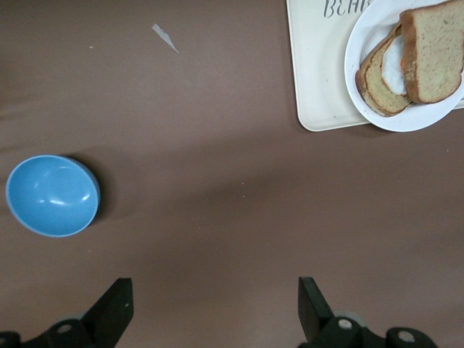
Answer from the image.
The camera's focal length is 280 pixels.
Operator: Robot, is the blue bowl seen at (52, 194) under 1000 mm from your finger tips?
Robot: Yes
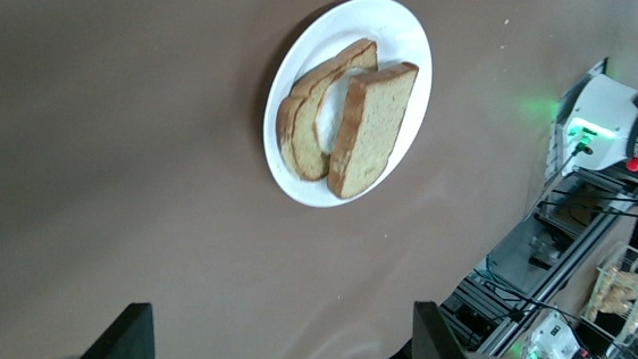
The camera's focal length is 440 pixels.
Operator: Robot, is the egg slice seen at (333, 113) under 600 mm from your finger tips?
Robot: Yes
